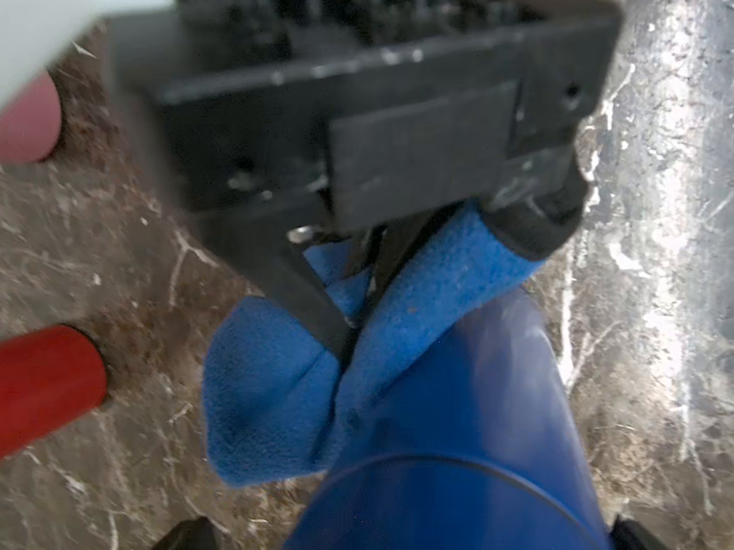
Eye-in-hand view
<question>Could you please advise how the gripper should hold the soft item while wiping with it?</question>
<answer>Firmly, keeping it bunched between the fingers.</answer>
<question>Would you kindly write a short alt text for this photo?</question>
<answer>A black robotic gripper holds a blue cloth against a shiny blue object above a marbled surface.</answer>
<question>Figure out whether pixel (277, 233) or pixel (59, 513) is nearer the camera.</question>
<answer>pixel (277, 233)</answer>
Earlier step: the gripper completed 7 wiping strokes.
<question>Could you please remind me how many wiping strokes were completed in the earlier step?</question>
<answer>7 strokes</answer>
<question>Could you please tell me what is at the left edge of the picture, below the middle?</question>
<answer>It is a red, rounded object that looks like a cylinder.</answer>
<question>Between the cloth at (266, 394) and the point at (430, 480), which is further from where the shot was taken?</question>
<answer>cloth</answer>
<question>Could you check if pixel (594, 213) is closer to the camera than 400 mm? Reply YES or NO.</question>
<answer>YES.</answer>
